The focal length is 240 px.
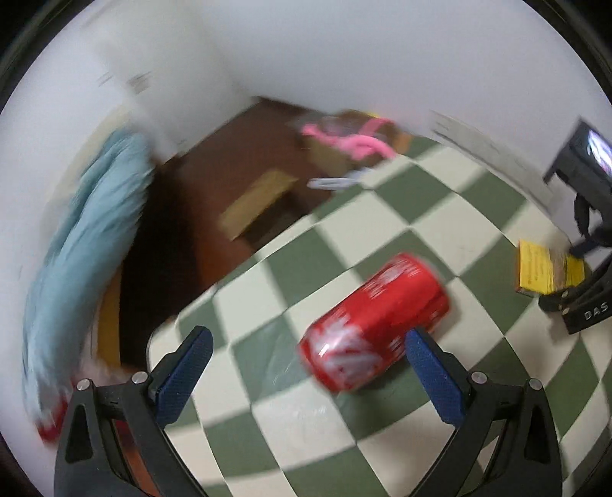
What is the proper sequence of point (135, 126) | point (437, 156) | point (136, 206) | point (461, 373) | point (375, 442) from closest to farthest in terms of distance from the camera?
point (461, 373), point (375, 442), point (437, 156), point (136, 206), point (135, 126)

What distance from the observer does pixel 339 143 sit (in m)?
0.78

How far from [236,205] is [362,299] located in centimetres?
71.1

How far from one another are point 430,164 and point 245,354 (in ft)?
1.12

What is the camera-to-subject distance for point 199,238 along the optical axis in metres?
1.13

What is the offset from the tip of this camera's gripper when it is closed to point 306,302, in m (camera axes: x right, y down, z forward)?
(-0.001, 0.012, 0.119)

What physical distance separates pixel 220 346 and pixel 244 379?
0.06 m

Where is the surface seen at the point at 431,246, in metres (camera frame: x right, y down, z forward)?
(0.132, -0.014, 0.226)

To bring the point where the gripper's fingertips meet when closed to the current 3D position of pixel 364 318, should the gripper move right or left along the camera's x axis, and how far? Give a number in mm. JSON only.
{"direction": "right", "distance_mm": 39}

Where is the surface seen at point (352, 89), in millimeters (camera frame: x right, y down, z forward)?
(185, -708, 773)

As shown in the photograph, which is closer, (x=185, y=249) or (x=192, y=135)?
(x=185, y=249)

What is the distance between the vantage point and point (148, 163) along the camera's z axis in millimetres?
1236

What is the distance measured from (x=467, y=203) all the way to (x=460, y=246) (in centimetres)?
6.3

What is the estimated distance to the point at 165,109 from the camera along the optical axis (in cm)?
156.0

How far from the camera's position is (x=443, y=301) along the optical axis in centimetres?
15.5

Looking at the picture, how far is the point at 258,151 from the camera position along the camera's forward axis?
4.435 feet

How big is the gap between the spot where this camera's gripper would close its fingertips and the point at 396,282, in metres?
0.07

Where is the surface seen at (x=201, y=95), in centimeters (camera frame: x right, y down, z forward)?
(-102.6, -157.3, 165.2)

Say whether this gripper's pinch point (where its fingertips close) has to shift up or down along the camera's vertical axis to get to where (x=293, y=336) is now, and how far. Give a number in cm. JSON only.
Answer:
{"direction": "down", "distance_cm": 4.6}

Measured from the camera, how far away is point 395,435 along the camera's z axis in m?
0.15

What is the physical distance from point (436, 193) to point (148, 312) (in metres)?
1.32

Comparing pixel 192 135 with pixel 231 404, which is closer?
pixel 231 404

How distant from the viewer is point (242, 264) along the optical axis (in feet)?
1.02

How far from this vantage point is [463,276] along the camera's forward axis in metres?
0.20

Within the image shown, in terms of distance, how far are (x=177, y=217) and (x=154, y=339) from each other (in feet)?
4.17

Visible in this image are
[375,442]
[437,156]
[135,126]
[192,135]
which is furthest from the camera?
[192,135]

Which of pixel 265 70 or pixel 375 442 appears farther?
pixel 265 70
